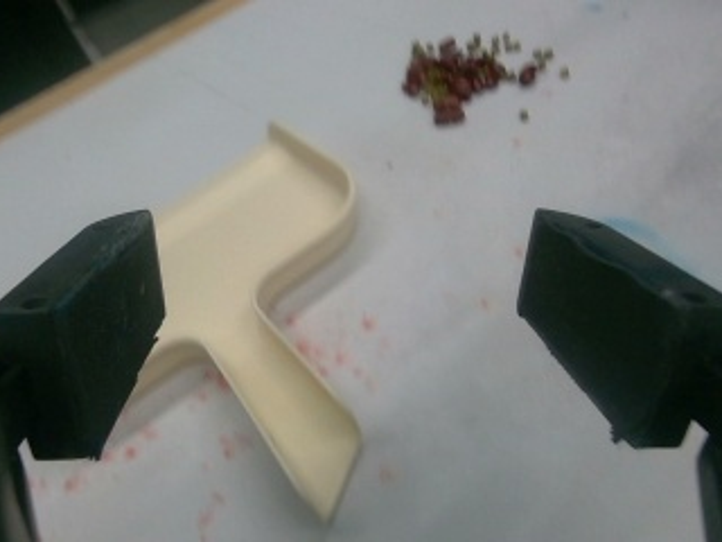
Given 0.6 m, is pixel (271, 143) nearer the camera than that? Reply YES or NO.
YES
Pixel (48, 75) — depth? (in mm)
I'd say 1461 mm.
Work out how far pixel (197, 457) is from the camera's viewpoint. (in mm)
I'd say 172 mm.
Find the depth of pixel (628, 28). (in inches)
11.7 in or so.
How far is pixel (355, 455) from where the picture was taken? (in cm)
Looks like 16.4 cm.
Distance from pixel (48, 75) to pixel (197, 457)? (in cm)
They're about 173.3 cm apart.
